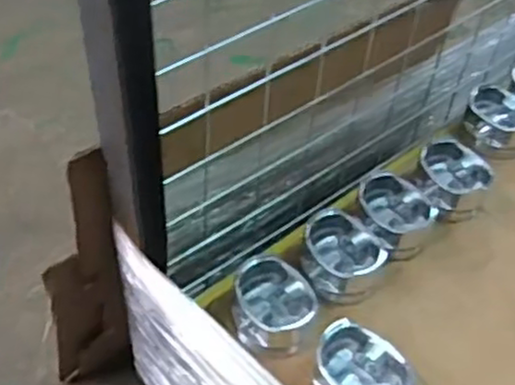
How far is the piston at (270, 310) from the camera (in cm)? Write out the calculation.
Endpoints: (273, 256), (273, 353)
Physical span ≈ 9.0 cm
Span in the image = 353 - 256 = 97 px
Focal length ≈ 690 px
Depth = focal length · physical span / span in the image = 690 · 9.0 / 97 = 64.0 cm
